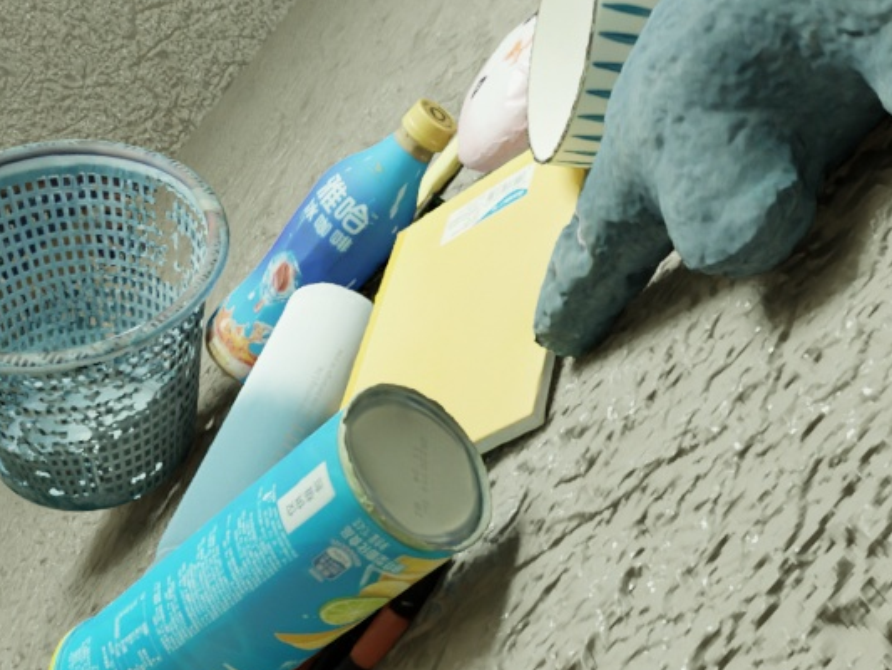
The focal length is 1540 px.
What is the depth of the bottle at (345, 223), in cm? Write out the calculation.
Edges: (442, 106), (229, 377)
Actual span ~ 21.4 cm
Span in the image = sqrt((442 - 229)**2 + (377 - 106)**2) = 345 px
Distance from the camera = focal length * actual span / span in the image = 1540 * 21.4 / 345 = 95.5 cm
